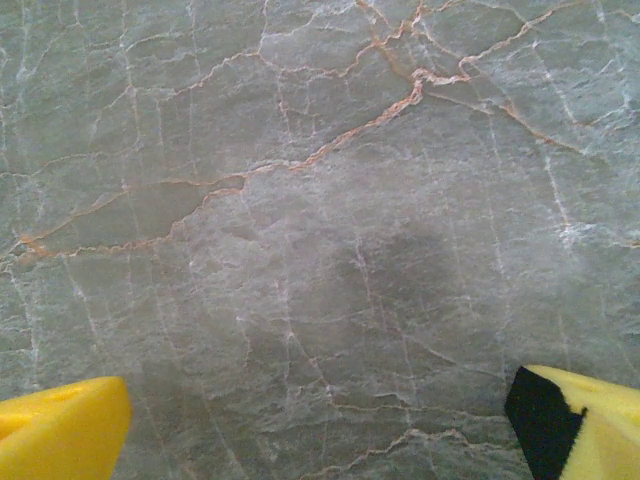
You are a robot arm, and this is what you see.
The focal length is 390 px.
### Can you tell me whether point (70, 445) or point (148, 424) is closer to the camera?
Point (70, 445)

### How far into the scene is point (380, 407), counting from the camera?
Around 9.9 cm

### Are the camera and point (320, 291) separated by more than 7.7 cm?
Yes

### Report the depth value at point (169, 429).
Around 10.7 cm

### Estimate depth: point (60, 193).
Around 12.0 cm

